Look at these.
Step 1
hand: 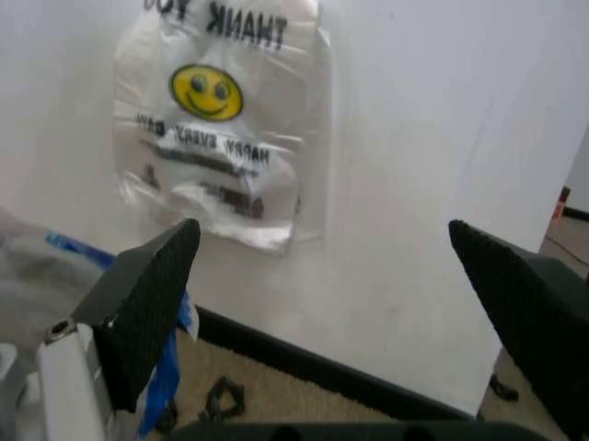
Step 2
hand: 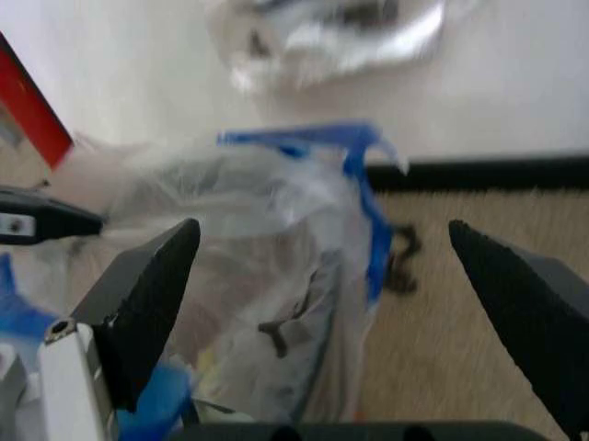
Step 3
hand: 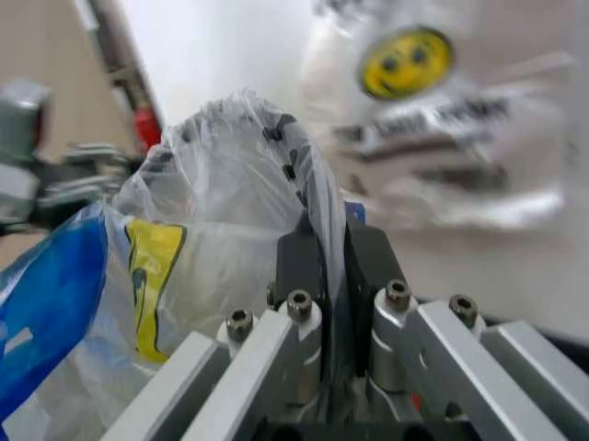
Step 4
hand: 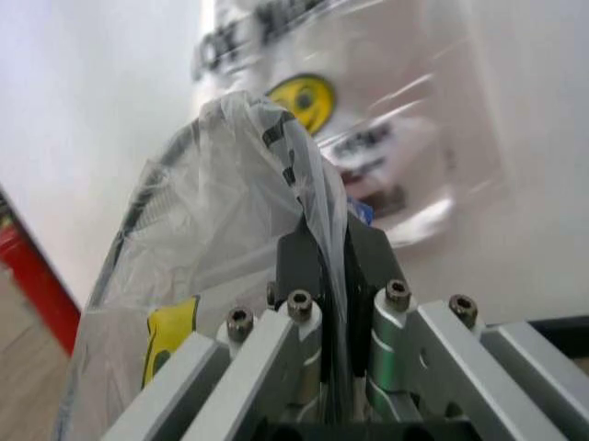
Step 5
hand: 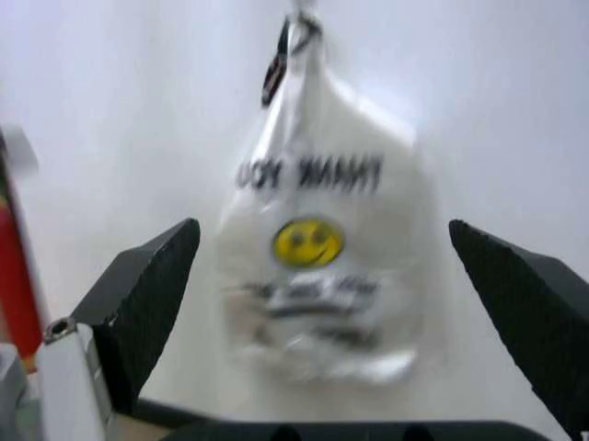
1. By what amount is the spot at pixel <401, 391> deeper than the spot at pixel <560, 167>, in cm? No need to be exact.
13cm
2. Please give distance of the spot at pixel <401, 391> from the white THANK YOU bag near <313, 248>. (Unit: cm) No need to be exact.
23cm
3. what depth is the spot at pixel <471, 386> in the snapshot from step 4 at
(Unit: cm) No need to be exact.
6cm
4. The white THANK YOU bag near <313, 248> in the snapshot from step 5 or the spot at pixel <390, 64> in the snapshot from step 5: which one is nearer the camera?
the spot at pixel <390, 64> in the snapshot from step 5
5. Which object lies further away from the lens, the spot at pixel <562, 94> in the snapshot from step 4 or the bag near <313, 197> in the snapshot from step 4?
the spot at pixel <562, 94> in the snapshot from step 4
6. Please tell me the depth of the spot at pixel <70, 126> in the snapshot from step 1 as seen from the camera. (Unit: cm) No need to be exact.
58cm
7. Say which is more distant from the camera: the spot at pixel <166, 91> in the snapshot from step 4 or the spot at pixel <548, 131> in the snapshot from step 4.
the spot at pixel <166, 91> in the snapshot from step 4
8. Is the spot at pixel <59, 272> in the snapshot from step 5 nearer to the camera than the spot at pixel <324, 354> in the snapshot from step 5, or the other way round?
the spot at pixel <324, 354> in the snapshot from step 5
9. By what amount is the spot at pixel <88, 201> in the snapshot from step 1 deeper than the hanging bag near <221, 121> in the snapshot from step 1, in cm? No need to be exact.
13cm
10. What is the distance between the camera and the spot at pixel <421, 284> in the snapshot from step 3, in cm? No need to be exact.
52cm
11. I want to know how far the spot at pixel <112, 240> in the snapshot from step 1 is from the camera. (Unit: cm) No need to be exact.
62cm
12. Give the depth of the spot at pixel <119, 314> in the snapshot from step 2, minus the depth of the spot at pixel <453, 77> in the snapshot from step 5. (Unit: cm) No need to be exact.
-32cm
